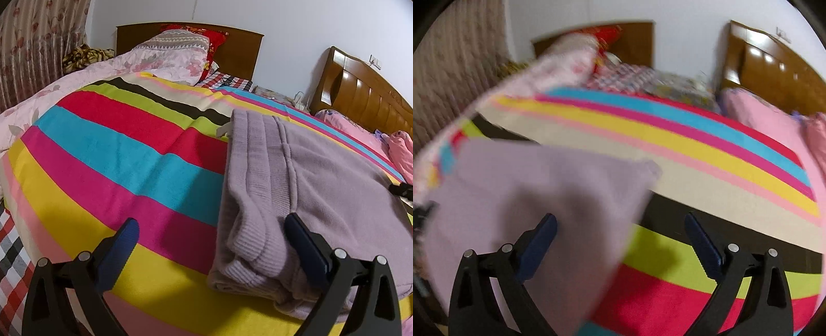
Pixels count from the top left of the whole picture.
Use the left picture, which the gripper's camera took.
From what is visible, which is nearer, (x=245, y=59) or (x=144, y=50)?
(x=144, y=50)

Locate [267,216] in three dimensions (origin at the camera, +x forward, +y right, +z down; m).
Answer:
(0.107, 0.040, 0.032)

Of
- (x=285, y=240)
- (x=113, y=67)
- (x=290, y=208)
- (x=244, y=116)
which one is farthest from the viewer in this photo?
(x=113, y=67)

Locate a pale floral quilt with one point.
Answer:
(56, 97)

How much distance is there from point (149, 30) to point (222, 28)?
2.414ft

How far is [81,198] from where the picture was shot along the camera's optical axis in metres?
0.147

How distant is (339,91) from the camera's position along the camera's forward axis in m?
1.076

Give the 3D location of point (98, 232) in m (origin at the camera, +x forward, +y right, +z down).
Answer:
(0.128, -0.096, 0.057)

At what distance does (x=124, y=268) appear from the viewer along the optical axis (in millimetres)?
108

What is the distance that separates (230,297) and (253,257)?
0.173ft

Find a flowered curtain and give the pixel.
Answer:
(28, 40)

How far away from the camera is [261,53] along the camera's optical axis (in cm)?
125.5

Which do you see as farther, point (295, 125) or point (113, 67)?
point (113, 67)

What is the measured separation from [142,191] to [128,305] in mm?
109

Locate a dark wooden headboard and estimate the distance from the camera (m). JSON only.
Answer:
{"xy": [240, 51], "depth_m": 1.276}

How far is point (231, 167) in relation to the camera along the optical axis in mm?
142

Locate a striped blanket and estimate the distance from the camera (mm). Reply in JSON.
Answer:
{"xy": [121, 154], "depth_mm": 196}

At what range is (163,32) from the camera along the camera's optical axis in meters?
1.098

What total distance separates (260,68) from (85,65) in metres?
1.694

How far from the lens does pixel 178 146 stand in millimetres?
223

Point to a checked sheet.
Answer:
[2, 253]

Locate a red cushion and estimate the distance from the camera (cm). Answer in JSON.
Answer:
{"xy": [212, 37], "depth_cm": 112.5}

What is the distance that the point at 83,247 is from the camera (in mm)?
114
